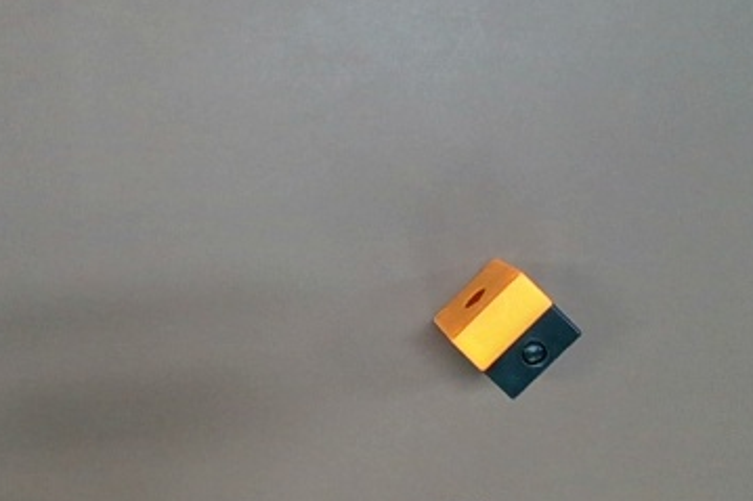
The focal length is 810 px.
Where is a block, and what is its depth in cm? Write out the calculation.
Pixel: (504, 323)
Opposite edges: (466, 286), (546, 366)
Size in pixels = sqrt((546 - 466)**2 + (366 - 286)**2) = 113 px
Physical size ~ 8.7 cm
Depth = focal length * physical size / size in pixels = 810 * 8.7 / 113 = 62.4 cm
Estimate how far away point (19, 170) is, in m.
0.654
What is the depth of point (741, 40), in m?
0.634
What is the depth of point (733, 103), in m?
0.640
